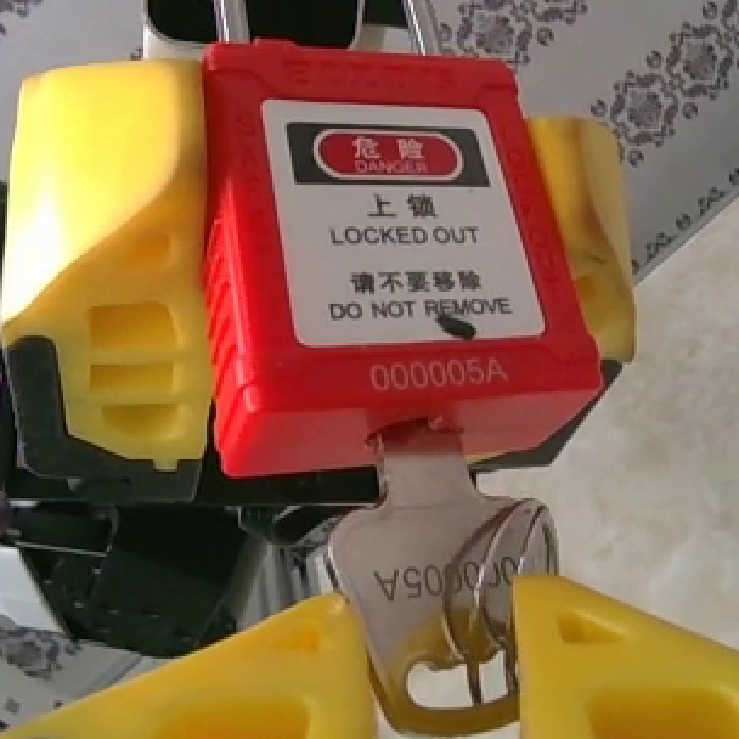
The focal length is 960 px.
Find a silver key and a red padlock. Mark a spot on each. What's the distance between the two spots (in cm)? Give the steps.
Silver key: at (438, 594), depth ≈ 9.4 cm
Red padlock: at (365, 246), depth ≈ 10.0 cm
Gap in the image plane ≈ 3.5 cm
Depth gap = 10.0 - 9.4 = 0.6 cm
Straight-line distance = √(gap in the image plane² + depth gap²) = √(3.5² + 0.6²) = 3.6 cm
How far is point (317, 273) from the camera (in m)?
0.097
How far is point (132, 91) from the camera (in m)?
0.106
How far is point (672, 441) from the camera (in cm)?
60.2
